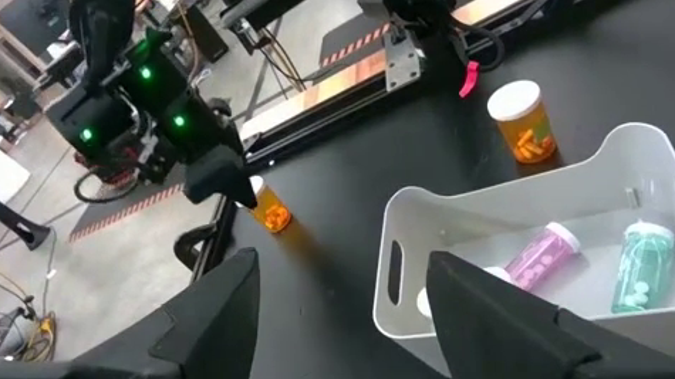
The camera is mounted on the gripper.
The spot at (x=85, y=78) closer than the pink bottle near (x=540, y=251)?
no
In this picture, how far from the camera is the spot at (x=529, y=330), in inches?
2.7 inches
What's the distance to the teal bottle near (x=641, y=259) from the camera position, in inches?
12.2 inches
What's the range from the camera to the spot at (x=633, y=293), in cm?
31.0 centimeters
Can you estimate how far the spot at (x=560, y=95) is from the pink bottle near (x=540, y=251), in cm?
20.5 centimeters
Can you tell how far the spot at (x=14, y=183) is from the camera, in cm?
470.1 centimeters
